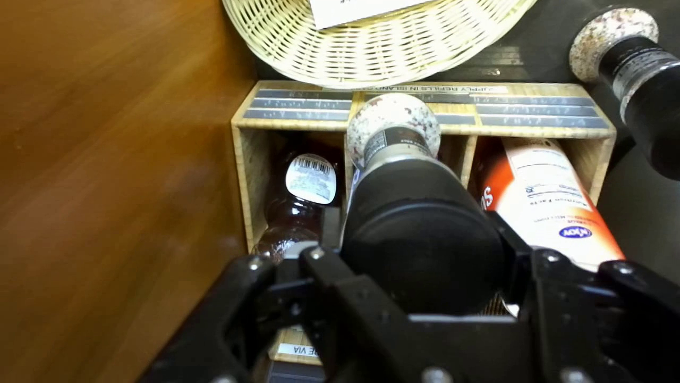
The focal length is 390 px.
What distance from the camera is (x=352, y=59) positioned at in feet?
1.057

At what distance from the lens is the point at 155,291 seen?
0.749 ft

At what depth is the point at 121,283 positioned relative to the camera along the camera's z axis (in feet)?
0.648

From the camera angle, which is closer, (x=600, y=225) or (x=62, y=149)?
(x=62, y=149)

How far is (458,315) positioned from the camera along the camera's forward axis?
143 mm

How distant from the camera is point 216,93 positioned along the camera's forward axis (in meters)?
0.294

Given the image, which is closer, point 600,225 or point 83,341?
point 83,341

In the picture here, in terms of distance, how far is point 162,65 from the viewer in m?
0.222

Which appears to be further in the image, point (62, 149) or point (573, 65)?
point (573, 65)

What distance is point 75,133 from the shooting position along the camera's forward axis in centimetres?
16.3

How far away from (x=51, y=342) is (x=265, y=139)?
0.857 feet

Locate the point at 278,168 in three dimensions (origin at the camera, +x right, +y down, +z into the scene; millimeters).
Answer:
(-61, -23, 383)

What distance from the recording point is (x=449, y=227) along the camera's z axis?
0.130m

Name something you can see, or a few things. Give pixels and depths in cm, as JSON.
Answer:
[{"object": "wicker basket", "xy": [382, 64], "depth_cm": 31.5}, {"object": "brown bottle", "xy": [291, 213], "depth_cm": 34.2}, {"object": "red-and-white canister", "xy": [547, 197], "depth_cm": 26.2}]

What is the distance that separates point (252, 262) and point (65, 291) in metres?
0.104

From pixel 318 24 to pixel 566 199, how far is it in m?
0.231

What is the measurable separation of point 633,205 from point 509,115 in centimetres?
13.8

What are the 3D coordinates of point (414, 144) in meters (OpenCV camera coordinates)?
(0.038, -0.024, 0.201)
